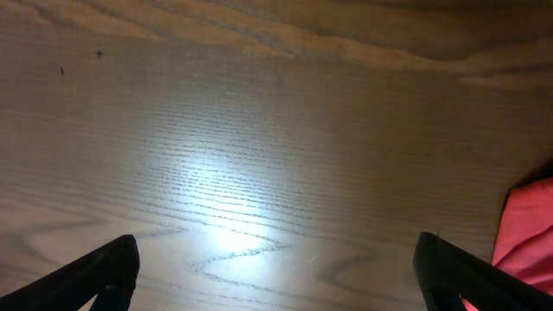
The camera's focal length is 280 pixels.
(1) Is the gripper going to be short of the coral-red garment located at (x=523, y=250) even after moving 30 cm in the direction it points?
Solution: No
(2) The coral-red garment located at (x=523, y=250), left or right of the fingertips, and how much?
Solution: Right: 24.2 cm
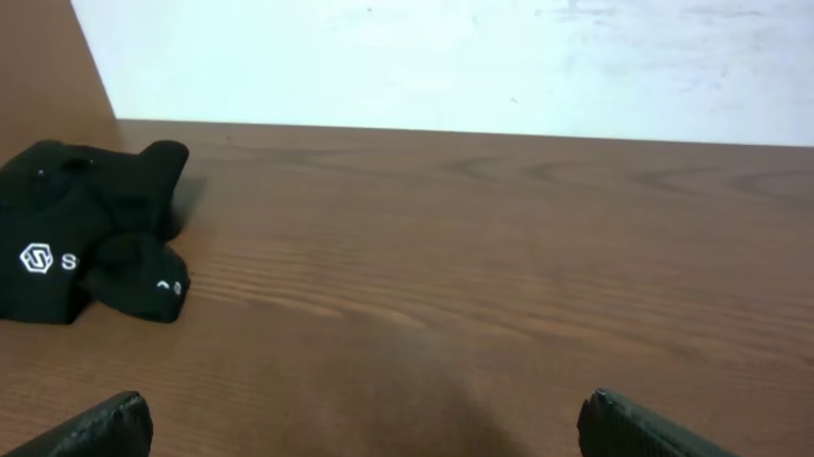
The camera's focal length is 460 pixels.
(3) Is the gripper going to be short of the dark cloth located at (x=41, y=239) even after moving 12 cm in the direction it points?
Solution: Yes
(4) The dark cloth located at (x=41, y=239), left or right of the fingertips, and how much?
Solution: Left: 24.7 cm
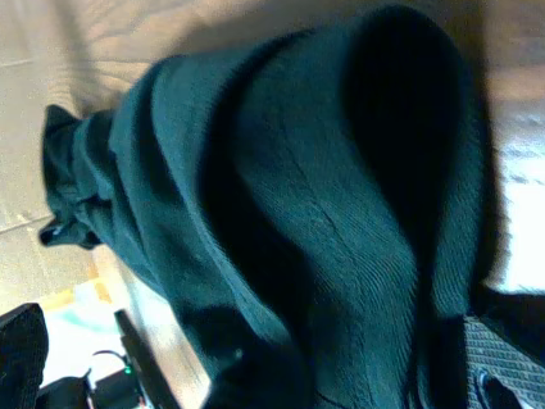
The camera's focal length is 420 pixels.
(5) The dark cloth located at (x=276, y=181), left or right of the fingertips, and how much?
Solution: Right: 0.6 cm
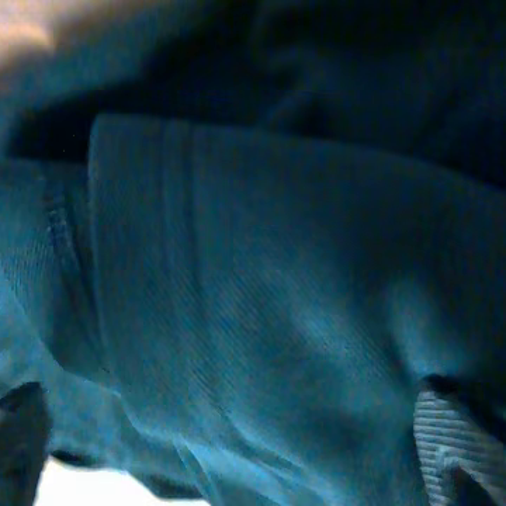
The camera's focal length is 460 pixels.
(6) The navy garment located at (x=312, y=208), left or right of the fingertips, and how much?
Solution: Right: 1.6 cm
